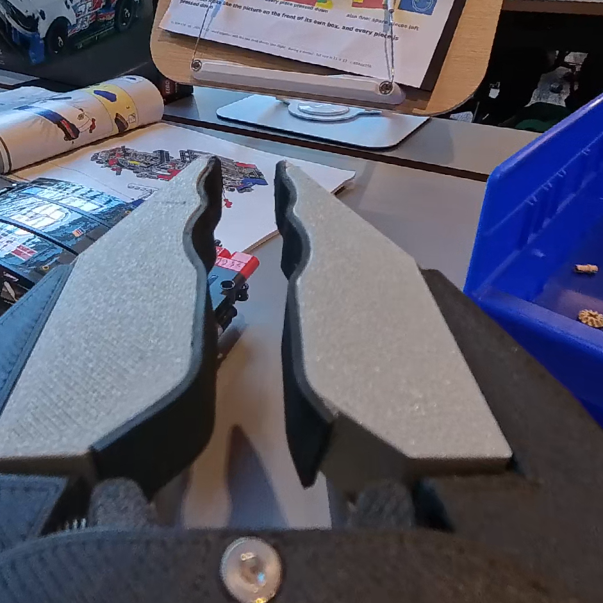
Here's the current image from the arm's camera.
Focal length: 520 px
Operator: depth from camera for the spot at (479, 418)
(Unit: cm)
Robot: 8 centimeters.
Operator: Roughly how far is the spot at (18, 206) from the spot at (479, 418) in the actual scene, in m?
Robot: 0.24 meters.
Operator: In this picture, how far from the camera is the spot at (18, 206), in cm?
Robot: 24 centimeters.
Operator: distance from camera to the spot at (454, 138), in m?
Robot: 0.56 meters.
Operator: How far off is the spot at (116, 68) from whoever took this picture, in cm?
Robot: 62 centimeters.
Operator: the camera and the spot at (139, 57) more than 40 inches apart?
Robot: No.
